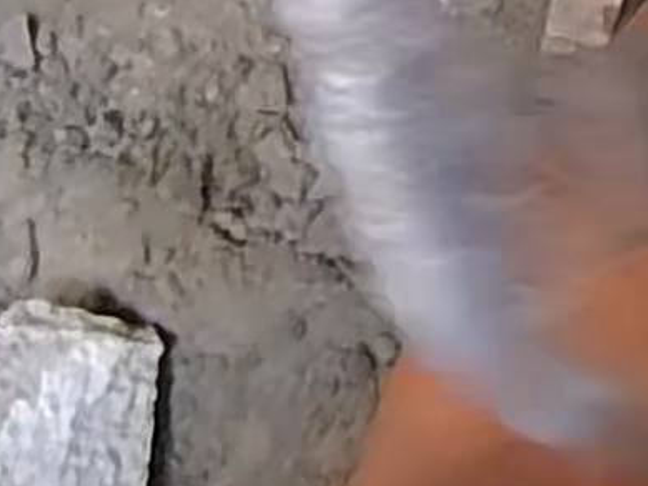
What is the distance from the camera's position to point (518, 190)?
15.5 cm

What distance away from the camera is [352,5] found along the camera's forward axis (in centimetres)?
15.9

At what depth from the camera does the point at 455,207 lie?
6.09 inches

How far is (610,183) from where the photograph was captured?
0.511ft

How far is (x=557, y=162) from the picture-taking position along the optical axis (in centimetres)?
15.5

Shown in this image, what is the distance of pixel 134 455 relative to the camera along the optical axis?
67.1 centimetres

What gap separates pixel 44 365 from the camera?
2.171ft

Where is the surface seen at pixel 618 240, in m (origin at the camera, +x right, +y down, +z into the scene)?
(0.037, 0.000, 0.157)

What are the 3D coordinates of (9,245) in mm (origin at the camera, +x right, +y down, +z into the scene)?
(-184, 1, 752)

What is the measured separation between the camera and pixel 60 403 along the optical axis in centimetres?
65.8

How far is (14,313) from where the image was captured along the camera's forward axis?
673 millimetres
